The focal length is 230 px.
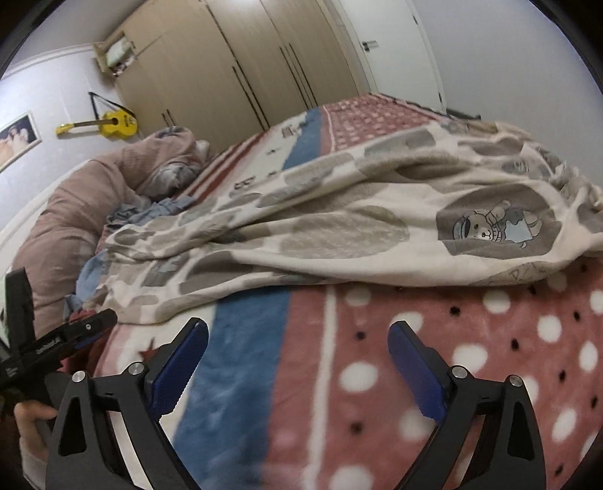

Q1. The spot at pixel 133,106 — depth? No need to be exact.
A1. 155 centimetres

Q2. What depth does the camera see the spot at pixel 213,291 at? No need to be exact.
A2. 20 centimetres

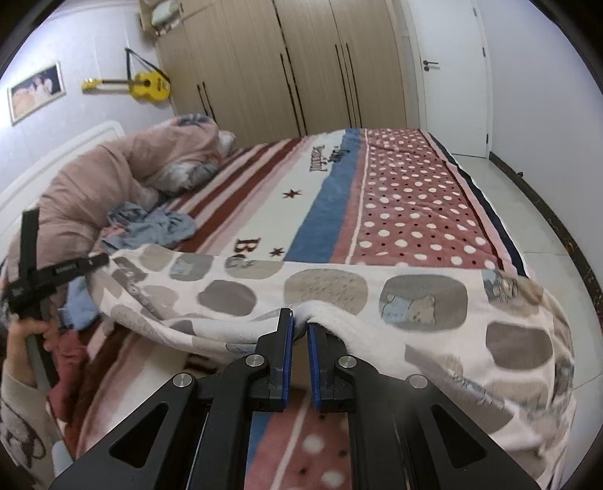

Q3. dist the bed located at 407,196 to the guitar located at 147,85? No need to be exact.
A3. 230 centimetres

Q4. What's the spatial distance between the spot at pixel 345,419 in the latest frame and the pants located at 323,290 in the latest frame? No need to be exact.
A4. 17 centimetres

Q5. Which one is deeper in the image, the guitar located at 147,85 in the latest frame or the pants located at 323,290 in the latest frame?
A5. the guitar

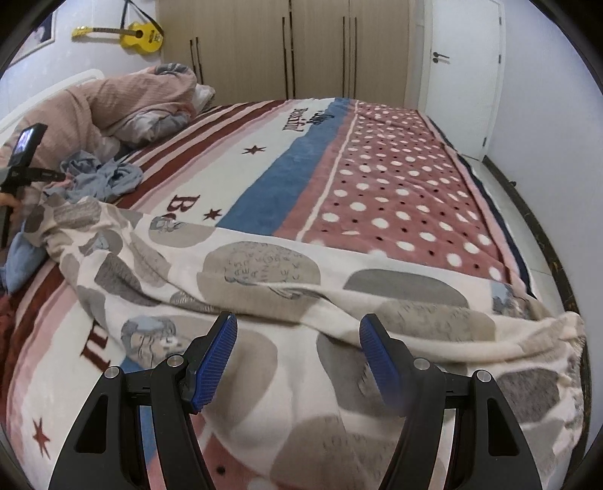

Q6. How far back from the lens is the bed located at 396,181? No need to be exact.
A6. 32 centimetres

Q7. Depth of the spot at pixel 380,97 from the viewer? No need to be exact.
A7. 131 centimetres

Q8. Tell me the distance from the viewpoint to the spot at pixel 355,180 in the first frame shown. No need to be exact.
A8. 21 centimetres

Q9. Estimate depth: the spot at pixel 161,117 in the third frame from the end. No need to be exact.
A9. 168 centimetres

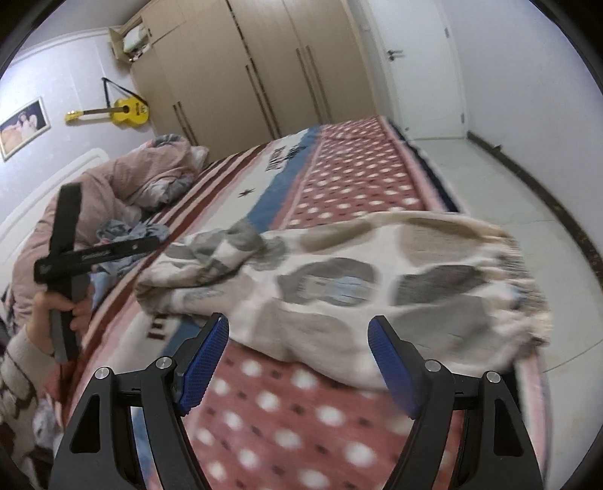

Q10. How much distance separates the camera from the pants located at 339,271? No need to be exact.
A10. 26 centimetres

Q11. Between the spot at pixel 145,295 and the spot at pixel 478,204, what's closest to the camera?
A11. the spot at pixel 145,295

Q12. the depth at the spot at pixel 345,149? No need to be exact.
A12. 65 centimetres

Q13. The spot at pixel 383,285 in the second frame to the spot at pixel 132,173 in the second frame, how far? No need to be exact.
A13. 87 centimetres

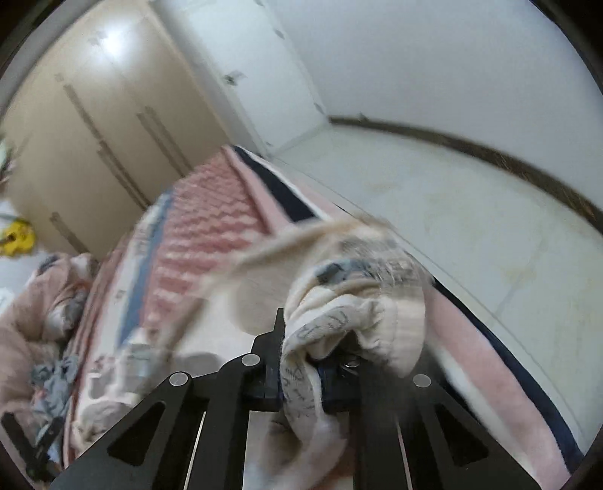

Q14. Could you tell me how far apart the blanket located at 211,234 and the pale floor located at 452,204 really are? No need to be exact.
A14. 98 centimetres

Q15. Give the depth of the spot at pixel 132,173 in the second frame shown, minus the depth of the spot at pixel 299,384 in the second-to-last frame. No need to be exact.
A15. 46 centimetres

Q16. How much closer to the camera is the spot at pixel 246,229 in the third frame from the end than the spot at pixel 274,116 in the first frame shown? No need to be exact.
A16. 146 centimetres

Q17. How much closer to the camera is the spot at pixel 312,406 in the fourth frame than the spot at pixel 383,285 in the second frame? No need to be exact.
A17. 11 centimetres

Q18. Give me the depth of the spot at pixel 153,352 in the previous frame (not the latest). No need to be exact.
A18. 27 centimetres

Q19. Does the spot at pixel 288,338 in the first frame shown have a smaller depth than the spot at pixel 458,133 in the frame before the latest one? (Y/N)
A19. Y

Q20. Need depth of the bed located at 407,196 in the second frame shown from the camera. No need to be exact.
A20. 45 centimetres

